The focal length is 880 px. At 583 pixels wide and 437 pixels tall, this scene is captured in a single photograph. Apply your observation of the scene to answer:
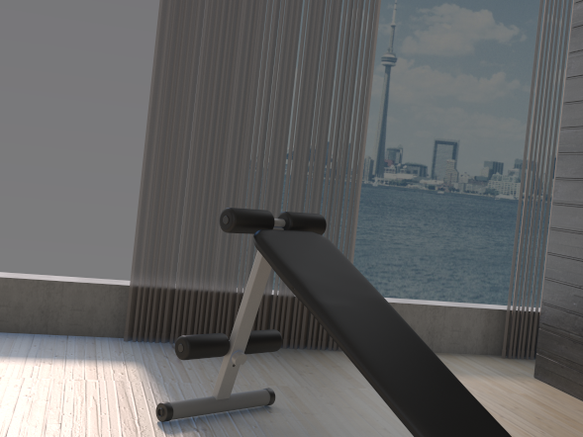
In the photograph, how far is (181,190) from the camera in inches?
172

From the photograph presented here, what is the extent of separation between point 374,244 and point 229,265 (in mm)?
30055

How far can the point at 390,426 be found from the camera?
10.5ft

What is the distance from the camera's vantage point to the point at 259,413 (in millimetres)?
3239

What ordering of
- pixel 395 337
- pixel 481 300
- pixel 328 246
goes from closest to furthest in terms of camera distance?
pixel 395 337
pixel 328 246
pixel 481 300

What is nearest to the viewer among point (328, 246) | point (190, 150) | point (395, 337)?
point (395, 337)

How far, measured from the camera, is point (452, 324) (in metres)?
4.82

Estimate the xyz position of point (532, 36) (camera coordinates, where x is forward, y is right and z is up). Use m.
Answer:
(32.39, 9.08, 6.91)

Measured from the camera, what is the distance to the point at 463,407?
2515 millimetres

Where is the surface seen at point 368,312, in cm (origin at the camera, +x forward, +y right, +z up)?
(273, 24, -29)

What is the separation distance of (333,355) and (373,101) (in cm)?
3035

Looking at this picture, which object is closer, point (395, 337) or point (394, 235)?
point (395, 337)

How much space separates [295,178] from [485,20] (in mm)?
30230

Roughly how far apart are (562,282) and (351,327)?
1933mm

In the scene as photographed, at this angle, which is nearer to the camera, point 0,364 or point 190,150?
point 0,364

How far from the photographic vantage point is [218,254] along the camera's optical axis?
442 centimetres

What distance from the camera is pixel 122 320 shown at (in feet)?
14.5

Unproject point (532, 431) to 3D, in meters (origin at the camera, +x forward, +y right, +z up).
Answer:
(3.31, 0.92, -0.82)

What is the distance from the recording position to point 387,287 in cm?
3413

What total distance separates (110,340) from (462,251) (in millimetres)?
29882

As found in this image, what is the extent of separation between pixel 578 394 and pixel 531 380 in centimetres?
36

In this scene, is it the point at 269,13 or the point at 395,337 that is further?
the point at 269,13

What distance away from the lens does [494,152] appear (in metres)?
32.9
